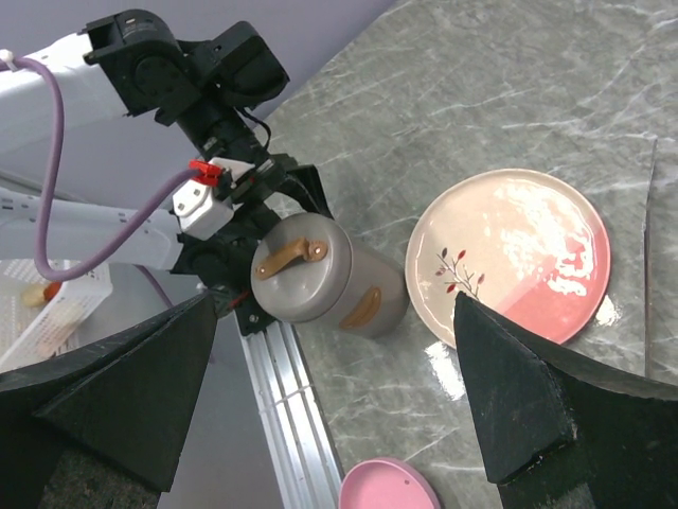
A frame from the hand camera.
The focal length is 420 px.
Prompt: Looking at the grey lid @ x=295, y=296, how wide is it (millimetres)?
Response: 106mm

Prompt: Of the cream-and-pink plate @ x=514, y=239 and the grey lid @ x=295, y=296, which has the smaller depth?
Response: That would be the grey lid.

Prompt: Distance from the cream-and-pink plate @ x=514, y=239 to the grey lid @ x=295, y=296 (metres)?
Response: Roughly 0.243m in a straight line.

